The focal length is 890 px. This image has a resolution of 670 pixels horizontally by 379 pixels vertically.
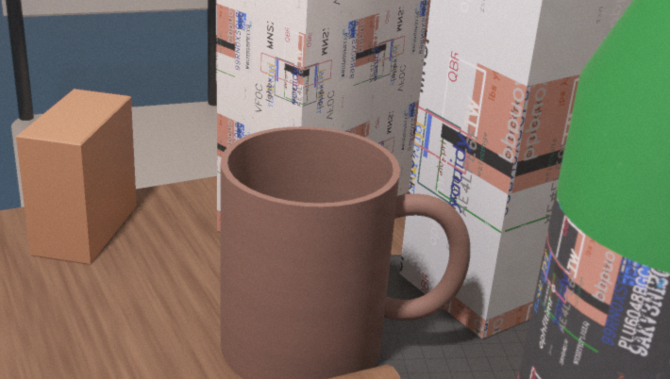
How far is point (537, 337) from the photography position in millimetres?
272

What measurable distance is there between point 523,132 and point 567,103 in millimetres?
28

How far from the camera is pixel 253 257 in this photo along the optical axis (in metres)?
0.373

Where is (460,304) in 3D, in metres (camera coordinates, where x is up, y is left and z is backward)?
(-0.059, -0.064, -0.451)

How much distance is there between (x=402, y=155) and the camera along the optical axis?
0.529 meters

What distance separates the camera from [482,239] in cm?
42.6

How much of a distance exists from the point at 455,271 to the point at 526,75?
3.71 inches

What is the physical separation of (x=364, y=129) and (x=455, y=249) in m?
0.113

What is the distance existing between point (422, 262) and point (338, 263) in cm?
11.1

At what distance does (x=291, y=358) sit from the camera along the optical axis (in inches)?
15.36

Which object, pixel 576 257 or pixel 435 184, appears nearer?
pixel 576 257

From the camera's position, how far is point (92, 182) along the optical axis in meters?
0.470

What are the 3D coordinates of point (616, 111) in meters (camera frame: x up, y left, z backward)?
(0.020, -0.071, -0.224)

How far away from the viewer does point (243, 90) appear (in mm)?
465

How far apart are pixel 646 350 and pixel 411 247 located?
9.55 inches

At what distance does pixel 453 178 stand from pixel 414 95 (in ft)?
0.314

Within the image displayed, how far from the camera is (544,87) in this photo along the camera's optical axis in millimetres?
387

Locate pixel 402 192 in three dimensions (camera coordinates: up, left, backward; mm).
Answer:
(-2, -41, -544)

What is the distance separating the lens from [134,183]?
533 mm
